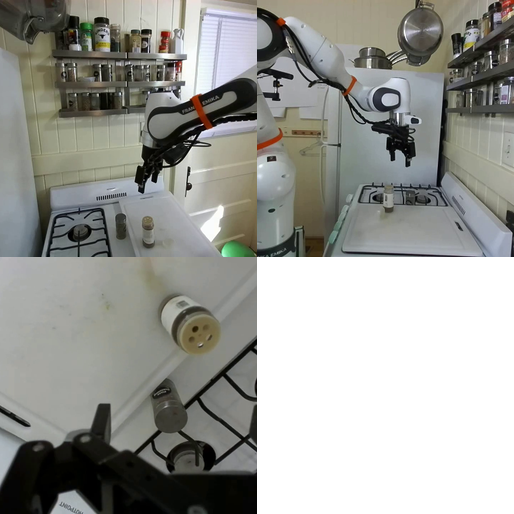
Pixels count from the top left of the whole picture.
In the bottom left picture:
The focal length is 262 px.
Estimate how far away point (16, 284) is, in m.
0.316
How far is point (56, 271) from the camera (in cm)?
31.0
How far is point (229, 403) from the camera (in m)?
0.460
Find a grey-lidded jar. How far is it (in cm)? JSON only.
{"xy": [168, 403], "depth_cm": 35.2}
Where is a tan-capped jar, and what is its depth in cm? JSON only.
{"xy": [191, 324], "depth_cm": 23.8}
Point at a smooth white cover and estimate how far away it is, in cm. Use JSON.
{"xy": [42, 356], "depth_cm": 35.7}
